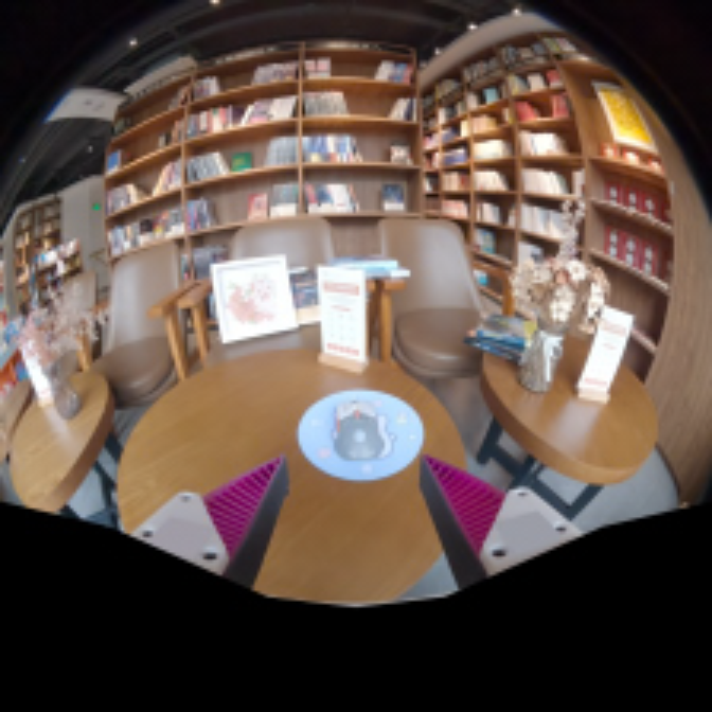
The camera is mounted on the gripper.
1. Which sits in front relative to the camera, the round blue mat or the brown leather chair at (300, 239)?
the round blue mat
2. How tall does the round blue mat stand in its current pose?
~0.047 m
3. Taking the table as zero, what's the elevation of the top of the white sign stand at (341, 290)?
~0.201 m
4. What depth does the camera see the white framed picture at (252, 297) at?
~0.931 m
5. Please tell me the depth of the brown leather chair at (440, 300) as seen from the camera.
~1.212 m
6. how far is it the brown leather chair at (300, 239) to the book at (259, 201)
~1.127 m
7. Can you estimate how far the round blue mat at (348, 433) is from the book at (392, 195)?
~1.981 m
